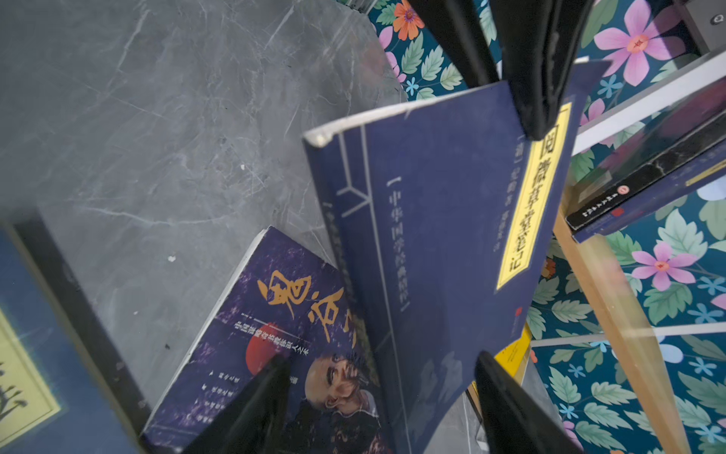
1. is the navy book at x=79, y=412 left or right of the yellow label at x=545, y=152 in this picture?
Left.
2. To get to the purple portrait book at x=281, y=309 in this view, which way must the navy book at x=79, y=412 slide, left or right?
Right.
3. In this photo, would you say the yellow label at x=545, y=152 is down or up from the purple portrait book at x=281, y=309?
Up.
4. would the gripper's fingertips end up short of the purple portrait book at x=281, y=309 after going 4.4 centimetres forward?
Yes.
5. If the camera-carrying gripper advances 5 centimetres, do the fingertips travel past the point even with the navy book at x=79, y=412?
Yes.
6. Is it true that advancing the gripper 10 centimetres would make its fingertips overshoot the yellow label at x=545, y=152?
Yes.
